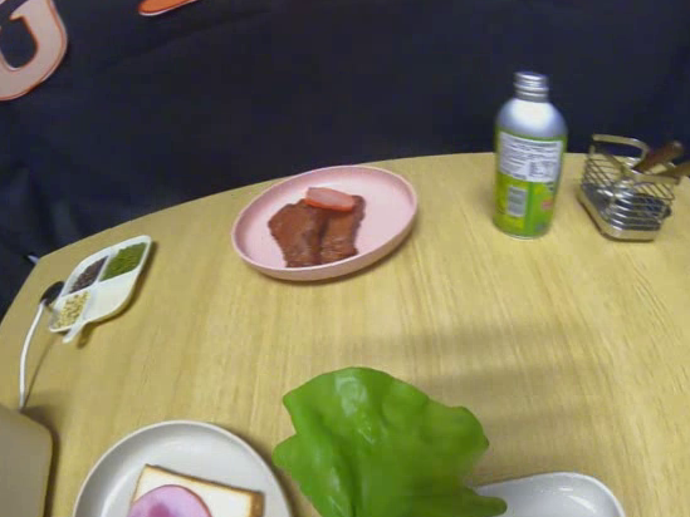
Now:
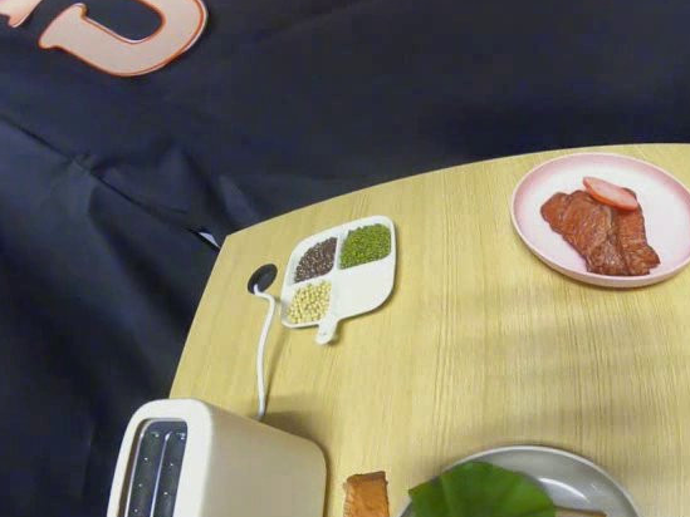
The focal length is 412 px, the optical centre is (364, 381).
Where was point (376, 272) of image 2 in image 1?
[122, 283]
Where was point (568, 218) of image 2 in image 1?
[283, 224]
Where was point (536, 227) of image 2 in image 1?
[257, 235]
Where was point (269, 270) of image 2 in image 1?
[59, 285]
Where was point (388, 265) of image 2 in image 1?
[133, 276]
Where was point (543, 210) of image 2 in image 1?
[271, 219]
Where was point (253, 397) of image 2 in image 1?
[17, 392]
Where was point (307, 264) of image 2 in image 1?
[82, 278]
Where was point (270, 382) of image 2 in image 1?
[33, 380]
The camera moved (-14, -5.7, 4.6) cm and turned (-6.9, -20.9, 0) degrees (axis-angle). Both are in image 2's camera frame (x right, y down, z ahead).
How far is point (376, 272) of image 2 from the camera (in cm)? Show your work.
Match in image 1: (122, 283)
Lens distortion: too large to triangulate
Depth ≈ 44.5 cm
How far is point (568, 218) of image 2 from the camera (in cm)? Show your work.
Match in image 1: (283, 224)
Lens distortion: too large to triangulate
Depth ≈ 34.1 cm
